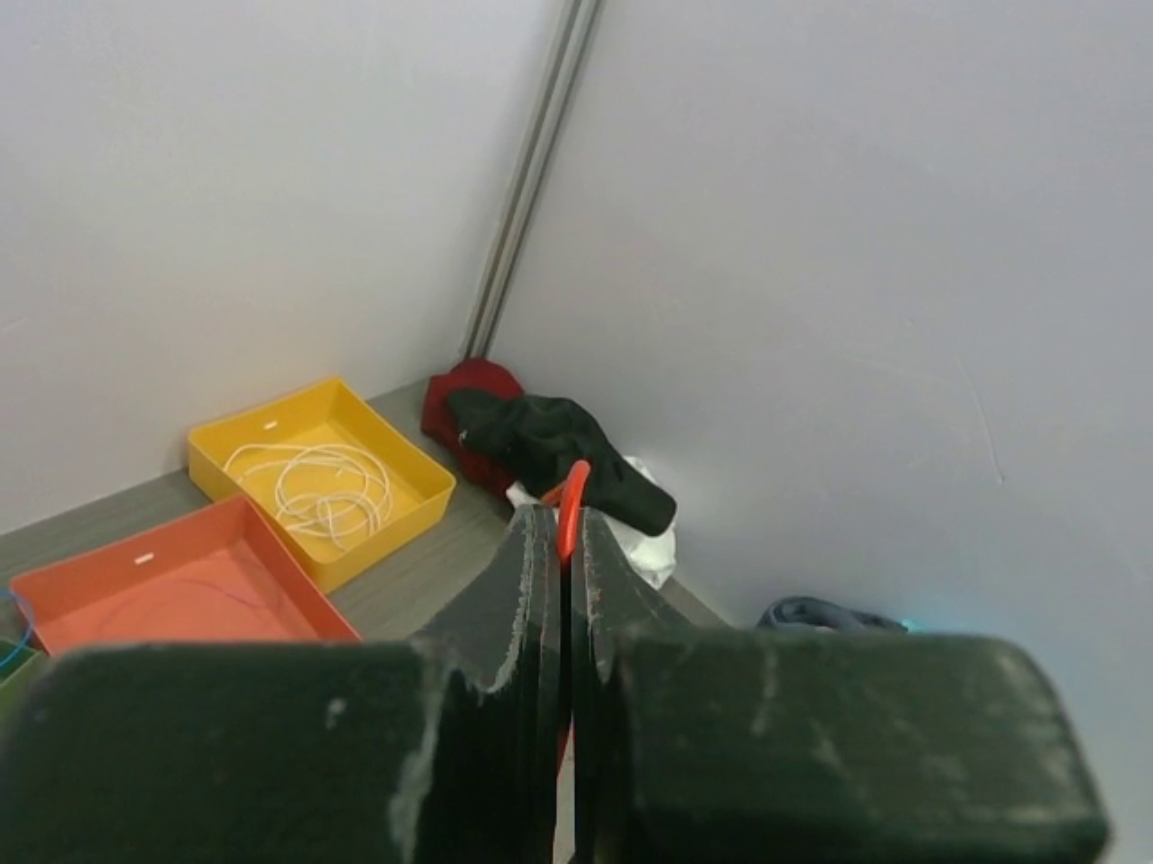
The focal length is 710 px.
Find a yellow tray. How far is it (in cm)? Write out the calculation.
Pixel: (326, 413)
Endpoints: (244, 413), (401, 545)
Apparent span = √((401 − 244)² + (545 − 413)²) = 205 px
Actual span ≈ 21.3 cm
Depth = focal length × actual span ÷ apparent span = 710 × 21.3 ÷ 205 = 73.8 cm
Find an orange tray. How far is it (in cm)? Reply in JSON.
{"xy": [206, 576], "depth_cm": 63.7}
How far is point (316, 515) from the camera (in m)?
0.720
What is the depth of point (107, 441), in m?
0.626
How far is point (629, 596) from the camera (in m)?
0.092
